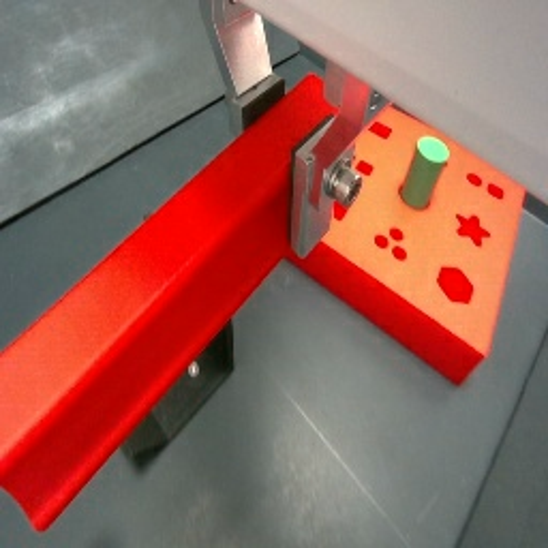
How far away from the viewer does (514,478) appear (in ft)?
0.90

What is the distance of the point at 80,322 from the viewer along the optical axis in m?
0.11

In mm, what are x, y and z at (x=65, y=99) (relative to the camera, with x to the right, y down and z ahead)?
(-260, -168, 425)

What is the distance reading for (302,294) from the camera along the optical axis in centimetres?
37.4

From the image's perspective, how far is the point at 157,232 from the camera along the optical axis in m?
0.13

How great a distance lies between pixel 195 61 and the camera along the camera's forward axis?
20.35 inches

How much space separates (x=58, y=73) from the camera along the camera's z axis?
42.2 centimetres

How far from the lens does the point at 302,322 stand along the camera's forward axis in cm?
35.8

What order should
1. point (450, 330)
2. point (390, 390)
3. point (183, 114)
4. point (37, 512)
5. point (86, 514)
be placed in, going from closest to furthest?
point (37, 512) < point (86, 514) < point (450, 330) < point (390, 390) < point (183, 114)

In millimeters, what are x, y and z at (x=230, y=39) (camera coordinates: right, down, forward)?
(-16, -74, 140)

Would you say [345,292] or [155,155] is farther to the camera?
[155,155]

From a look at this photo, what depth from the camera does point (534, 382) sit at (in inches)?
12.85

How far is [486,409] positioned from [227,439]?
25.0 centimetres

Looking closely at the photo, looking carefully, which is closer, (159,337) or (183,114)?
(159,337)

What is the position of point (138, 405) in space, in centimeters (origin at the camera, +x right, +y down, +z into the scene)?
(-5.1, 3.9, 13.0)

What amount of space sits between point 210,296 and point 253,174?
0.137 ft

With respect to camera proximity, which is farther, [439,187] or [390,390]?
[439,187]

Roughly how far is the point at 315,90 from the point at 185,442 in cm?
24.2

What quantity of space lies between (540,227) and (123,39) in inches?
23.73

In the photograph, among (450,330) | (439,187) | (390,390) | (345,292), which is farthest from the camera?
(439,187)

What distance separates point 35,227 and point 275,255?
1.222 feet

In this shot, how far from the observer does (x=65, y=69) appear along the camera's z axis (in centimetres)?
42.6

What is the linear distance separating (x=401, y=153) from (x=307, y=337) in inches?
8.70
